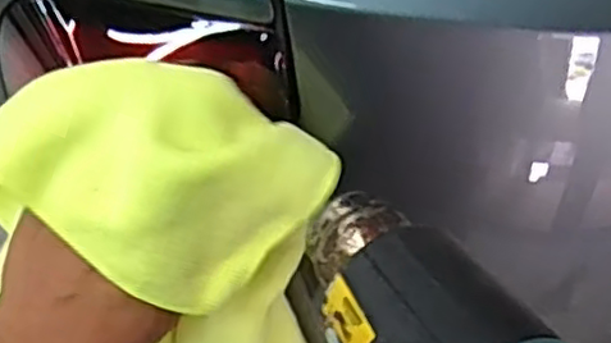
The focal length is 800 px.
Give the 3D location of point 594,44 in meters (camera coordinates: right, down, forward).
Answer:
(0.180, -0.079, 0.516)

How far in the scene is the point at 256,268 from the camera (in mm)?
383

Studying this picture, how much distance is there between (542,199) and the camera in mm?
566

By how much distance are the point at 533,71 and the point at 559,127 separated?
0.041 metres

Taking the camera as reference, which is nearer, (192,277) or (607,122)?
(192,277)

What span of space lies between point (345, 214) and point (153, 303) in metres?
0.122

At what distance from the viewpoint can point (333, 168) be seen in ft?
1.218

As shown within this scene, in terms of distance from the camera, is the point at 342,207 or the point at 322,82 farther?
the point at 322,82

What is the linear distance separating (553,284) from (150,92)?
16.52 inches

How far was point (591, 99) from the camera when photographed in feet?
1.739

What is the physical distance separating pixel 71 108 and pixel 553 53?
32.5cm

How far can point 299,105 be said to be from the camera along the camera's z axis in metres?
0.378

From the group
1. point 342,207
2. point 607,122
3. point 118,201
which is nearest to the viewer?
point 342,207

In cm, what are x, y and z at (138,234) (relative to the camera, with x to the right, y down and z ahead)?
(-7.2, 2.8, 34.4)

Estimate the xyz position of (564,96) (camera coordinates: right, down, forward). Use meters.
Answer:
(0.168, -0.048, 0.537)

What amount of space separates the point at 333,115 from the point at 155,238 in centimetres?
10.9

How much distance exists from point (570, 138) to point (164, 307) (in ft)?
1.018

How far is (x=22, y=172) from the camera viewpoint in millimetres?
343

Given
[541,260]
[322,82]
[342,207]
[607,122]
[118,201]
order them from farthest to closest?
[541,260] → [607,122] → [322,82] → [118,201] → [342,207]

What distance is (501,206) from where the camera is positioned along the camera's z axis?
582mm

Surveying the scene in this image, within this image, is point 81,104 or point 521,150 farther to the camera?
point 521,150

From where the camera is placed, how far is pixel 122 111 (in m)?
0.343

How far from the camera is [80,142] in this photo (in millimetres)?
344
